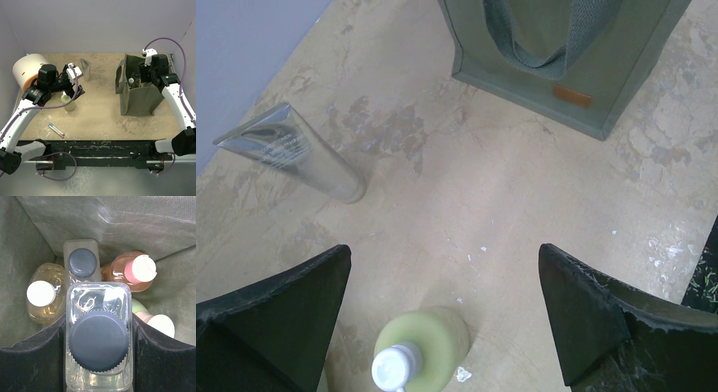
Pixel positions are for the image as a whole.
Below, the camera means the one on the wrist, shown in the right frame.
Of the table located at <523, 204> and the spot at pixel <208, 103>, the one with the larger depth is the spot at pixel <208, 103>.
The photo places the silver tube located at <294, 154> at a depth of 330 mm.
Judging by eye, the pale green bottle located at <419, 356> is 257 mm from the camera.
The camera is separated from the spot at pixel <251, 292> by 88 mm.
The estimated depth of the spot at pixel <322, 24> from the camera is 573 mm.
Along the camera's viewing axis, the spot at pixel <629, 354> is 71 mm out.
